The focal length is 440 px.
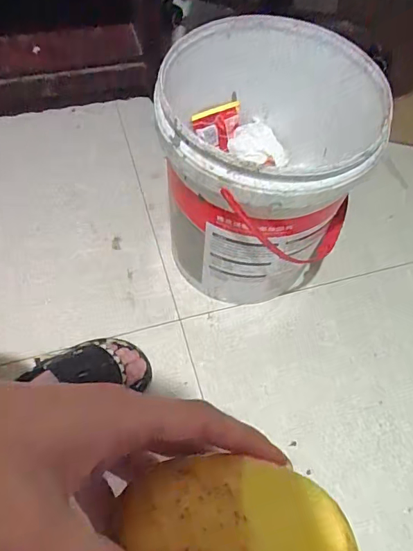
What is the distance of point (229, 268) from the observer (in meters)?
0.712

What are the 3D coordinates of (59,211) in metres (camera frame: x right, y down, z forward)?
(-0.344, -0.151, 1.041)

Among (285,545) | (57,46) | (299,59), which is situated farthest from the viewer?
(57,46)

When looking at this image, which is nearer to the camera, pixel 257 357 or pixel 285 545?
pixel 285 545

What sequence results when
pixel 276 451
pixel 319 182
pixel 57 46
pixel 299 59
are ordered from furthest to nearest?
pixel 57 46 > pixel 299 59 > pixel 319 182 > pixel 276 451

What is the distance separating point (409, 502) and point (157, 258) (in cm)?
58.3

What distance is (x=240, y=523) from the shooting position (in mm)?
170

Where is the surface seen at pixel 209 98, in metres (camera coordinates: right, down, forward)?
(0.005, -0.294, 0.734)

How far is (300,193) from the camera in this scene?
1.707 ft

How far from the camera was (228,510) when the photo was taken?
17.2 centimetres

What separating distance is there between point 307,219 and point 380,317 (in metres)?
0.319

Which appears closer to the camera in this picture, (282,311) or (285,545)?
(285,545)

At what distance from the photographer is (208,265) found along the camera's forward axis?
72.6cm

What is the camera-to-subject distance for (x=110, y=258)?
0.883 meters

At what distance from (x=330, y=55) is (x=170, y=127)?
29.0cm

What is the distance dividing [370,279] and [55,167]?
738 millimetres

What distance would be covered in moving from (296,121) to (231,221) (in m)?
0.307

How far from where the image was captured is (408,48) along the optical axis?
125.3 centimetres

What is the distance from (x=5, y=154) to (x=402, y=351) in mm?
942

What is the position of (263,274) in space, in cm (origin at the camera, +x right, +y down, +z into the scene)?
(9.3, -0.2, 71.7)

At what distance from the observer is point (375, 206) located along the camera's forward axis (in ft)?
3.117

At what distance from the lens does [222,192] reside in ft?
1.741

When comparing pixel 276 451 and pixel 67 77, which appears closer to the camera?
pixel 276 451
